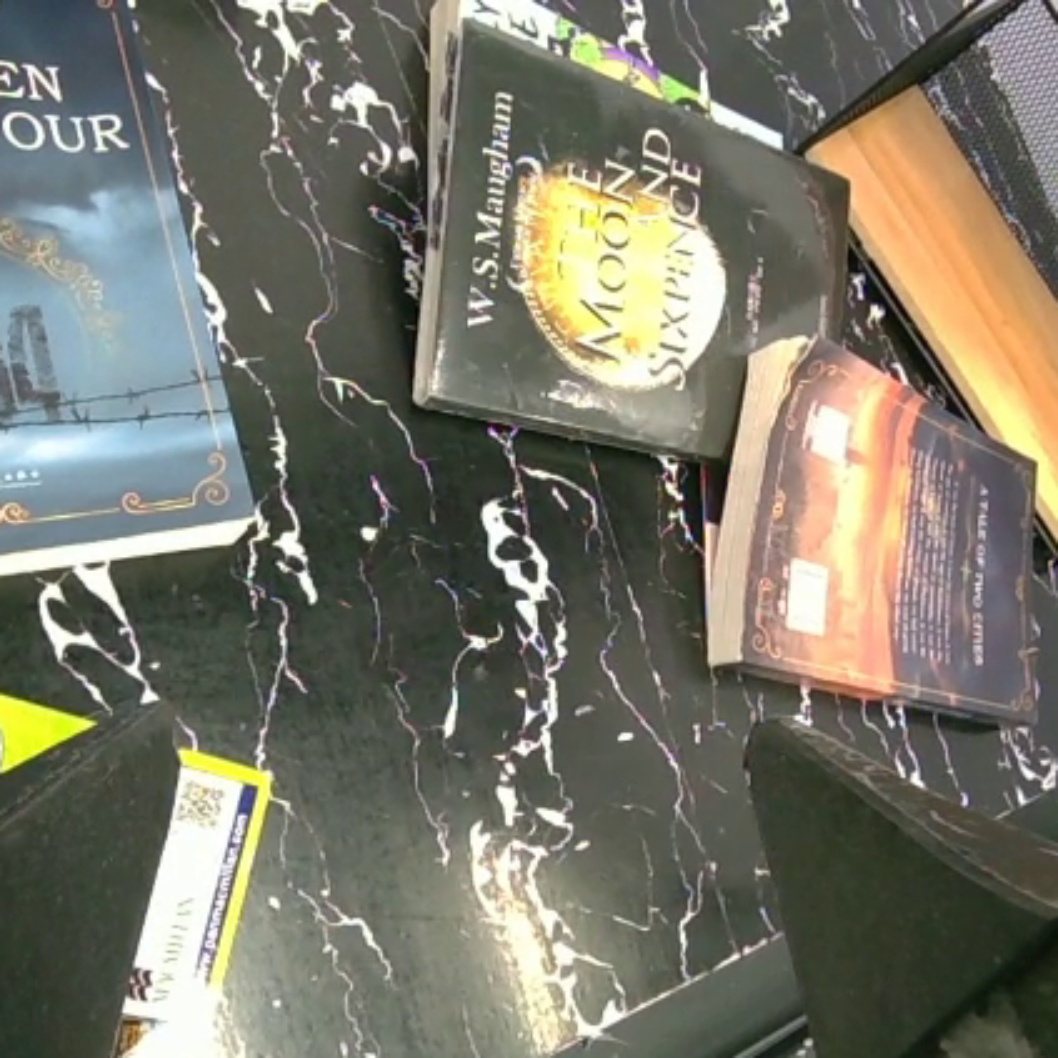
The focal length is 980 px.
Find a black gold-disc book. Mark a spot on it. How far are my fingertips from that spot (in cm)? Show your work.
Where the fingertips would meet: at (468, 736), depth ≈ 14.9 cm
Black gold-disc book: at (631, 243), depth ≈ 40.9 cm
Ahead = object depth − fingertip depth = 40.9 − 14.9 = 26.0 cm
Right of the fingertips ≈ 6.5 cm
Down from the fingertips ≈ -17.3 cm
Total distance = √(ahead² + right² + down²) = √(26.0² + 6.5² + (-17.3)²) = 31.9 cm
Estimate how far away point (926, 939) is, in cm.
9.3
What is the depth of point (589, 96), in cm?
40.0
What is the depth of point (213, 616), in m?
0.320
